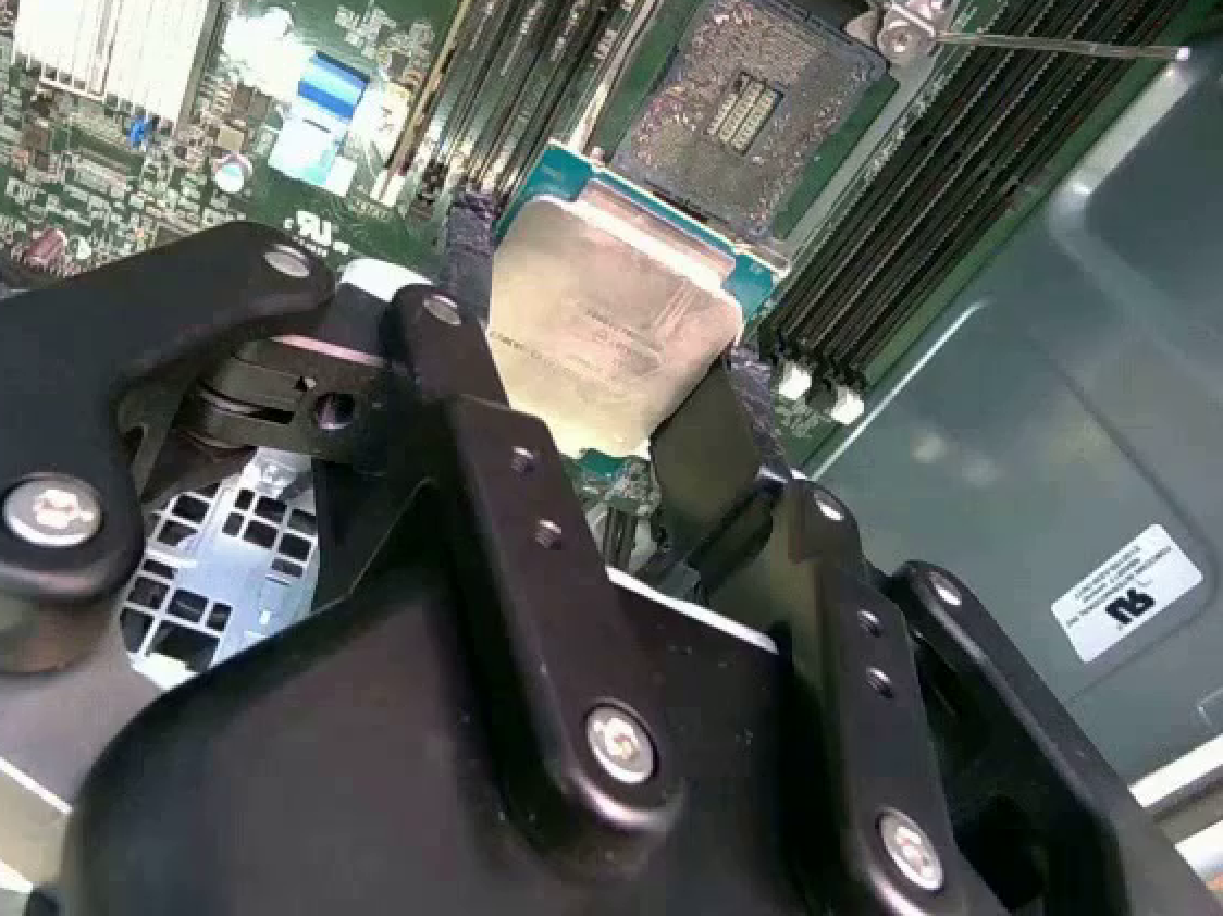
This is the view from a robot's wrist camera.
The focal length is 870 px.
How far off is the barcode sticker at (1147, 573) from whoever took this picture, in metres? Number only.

0.179

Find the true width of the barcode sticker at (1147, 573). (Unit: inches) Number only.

0.6

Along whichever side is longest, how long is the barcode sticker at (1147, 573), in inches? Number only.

1.1

